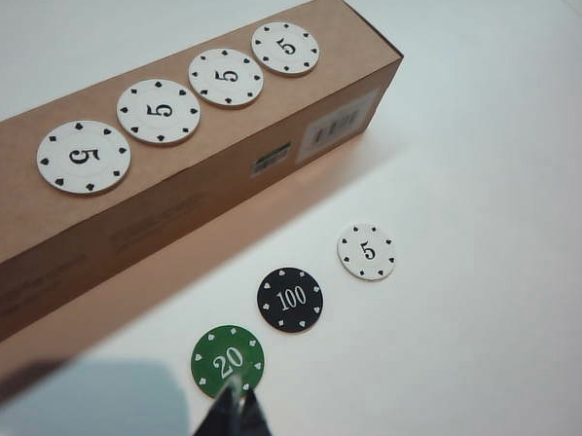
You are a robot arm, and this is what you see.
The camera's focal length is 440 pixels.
### How far does the arm still need to advance before the fingertips are even with the green chip?
a) 203 mm
b) 111 mm
b

### What's the left-right separation from the fingertips to the box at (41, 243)?
a) 88 mm to the left
b) 88 mm to the right
a

### Need to know: does aligning with the green chip require a leftward move of the jaws?
a) Yes
b) No
a

### Advance the TCP 200 mm along its approach direction: would it remain short of the box?
a) No
b) Yes
a

